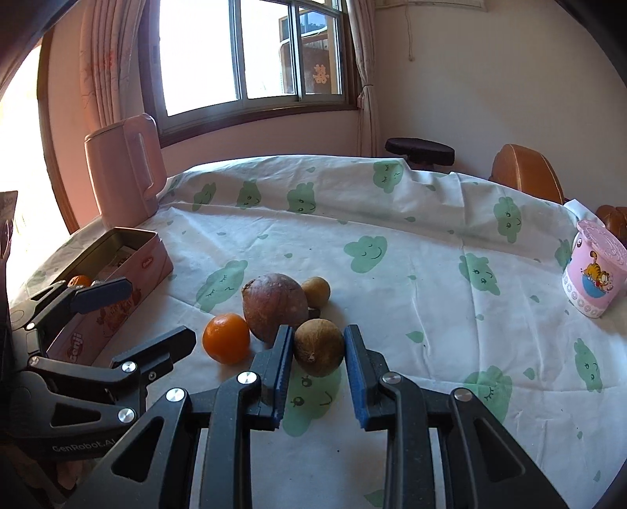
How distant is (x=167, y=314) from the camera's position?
194mm

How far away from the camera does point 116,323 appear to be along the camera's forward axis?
0.581ft

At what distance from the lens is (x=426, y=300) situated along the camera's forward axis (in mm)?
190

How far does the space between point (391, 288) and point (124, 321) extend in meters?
0.269

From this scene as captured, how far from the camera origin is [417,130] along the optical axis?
190.6 cm

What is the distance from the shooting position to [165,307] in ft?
0.664

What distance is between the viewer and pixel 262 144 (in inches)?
53.33

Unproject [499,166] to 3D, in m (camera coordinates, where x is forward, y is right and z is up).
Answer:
(1.175, 1.250, 0.706)

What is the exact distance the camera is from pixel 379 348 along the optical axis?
0.160m

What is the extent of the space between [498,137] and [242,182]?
2.319 metres

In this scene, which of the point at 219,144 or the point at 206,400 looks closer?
the point at 206,400

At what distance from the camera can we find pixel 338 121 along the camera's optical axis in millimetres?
1773

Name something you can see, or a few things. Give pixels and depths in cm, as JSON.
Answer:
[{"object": "large purple-brown fruit", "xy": [274, 306], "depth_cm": 14.5}, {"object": "small brown round fruit", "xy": [318, 347], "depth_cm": 10.7}]

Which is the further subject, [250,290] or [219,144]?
[219,144]

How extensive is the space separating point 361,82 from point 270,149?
3.939ft

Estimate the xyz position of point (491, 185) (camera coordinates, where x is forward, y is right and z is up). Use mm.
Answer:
(257, 249, 119)

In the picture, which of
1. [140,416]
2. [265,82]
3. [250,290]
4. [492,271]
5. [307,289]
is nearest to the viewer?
[140,416]

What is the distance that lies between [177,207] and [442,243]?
17.32 inches
